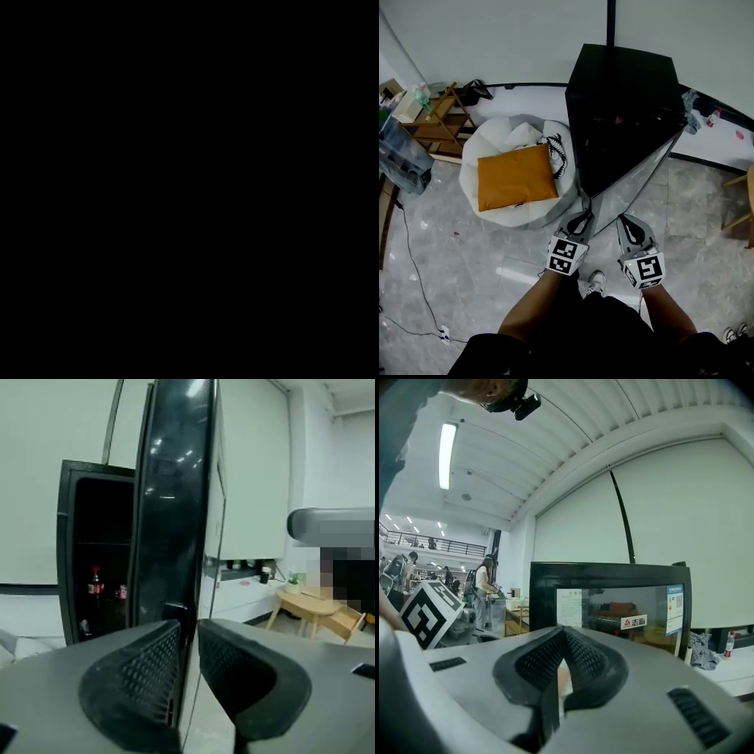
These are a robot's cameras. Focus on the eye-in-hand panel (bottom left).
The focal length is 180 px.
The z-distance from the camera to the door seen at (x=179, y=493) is 99 mm.
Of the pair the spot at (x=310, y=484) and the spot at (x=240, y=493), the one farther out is the spot at (x=310, y=484).
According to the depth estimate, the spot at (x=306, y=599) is 1194 mm from the camera.
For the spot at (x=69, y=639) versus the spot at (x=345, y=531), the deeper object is the spot at (x=69, y=639).
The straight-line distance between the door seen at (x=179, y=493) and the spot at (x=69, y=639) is 431 mm.
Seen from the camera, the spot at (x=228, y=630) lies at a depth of 96 mm.
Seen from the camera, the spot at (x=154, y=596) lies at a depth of 115 mm.
